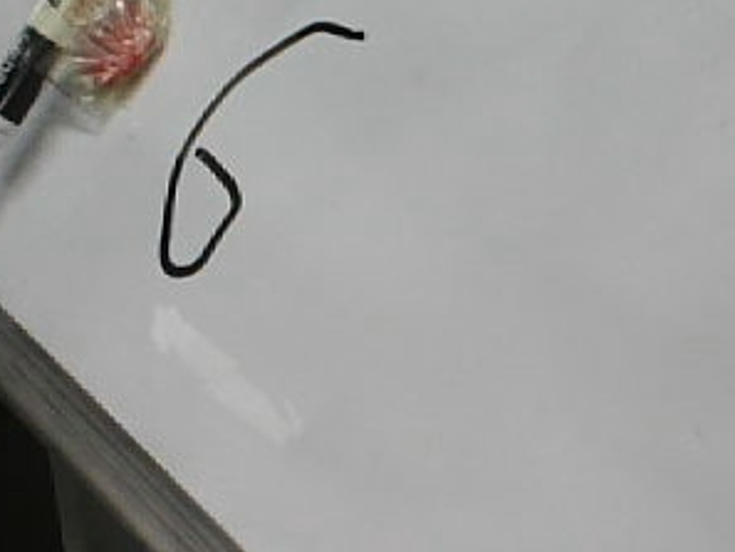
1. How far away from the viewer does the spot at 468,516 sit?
about 29.0cm
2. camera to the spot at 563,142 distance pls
about 30.9cm
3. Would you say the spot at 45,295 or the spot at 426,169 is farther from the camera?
the spot at 45,295
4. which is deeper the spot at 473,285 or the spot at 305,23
the spot at 305,23
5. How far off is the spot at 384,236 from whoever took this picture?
about 32.6cm
